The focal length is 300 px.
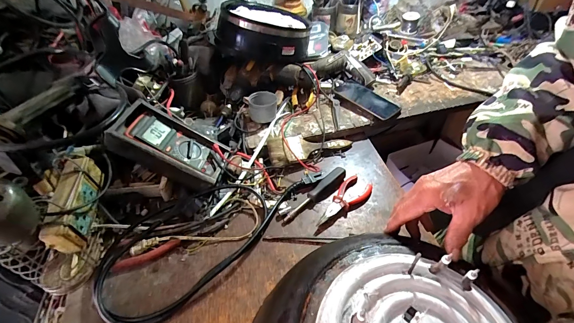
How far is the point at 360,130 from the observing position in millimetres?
705

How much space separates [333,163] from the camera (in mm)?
655

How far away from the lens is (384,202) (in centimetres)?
58.0

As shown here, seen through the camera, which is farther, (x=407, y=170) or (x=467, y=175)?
(x=407, y=170)

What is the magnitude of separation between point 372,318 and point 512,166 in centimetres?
22.8

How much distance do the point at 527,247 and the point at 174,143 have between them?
1.861 feet

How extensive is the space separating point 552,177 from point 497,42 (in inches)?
33.30

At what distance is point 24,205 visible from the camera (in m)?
0.309

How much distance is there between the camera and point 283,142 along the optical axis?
640 mm

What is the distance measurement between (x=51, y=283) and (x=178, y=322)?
202mm

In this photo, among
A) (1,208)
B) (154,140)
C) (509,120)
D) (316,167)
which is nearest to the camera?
(1,208)

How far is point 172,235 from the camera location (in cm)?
50.7

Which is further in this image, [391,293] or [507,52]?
[507,52]

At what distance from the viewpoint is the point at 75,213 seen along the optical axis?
1.348ft

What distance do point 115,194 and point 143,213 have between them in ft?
0.210

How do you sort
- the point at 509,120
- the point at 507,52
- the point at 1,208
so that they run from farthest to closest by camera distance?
1. the point at 507,52
2. the point at 509,120
3. the point at 1,208

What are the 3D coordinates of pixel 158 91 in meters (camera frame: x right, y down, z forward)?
(-0.314, -0.170, 0.729)

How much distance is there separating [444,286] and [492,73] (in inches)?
31.41

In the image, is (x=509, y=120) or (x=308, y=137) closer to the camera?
(x=509, y=120)

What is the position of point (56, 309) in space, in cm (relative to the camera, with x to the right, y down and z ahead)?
(-34.8, 22.2, 44.9)

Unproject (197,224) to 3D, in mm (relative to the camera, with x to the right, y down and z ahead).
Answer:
(-157, 111, 525)

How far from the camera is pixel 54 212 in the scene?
385 millimetres

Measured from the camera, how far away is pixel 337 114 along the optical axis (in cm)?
72.7
